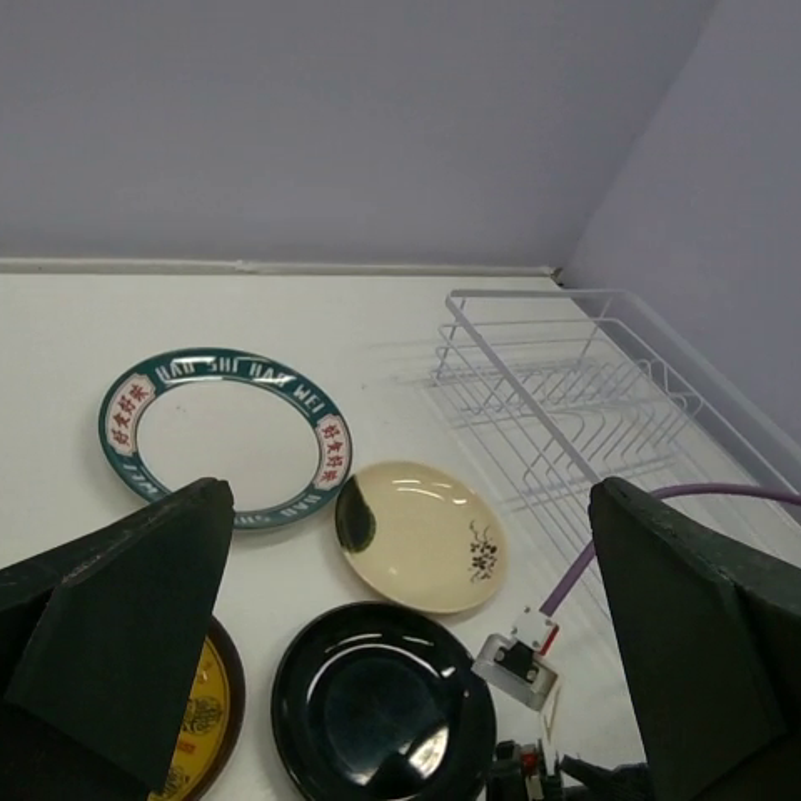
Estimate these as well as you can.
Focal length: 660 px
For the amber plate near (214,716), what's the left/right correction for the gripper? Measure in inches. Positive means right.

-4.9

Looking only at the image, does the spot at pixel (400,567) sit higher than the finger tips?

no

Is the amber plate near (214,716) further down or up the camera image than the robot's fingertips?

down

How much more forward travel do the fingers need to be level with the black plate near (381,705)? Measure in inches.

1.5

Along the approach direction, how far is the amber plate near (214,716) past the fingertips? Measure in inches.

0.7

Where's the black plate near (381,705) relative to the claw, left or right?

left

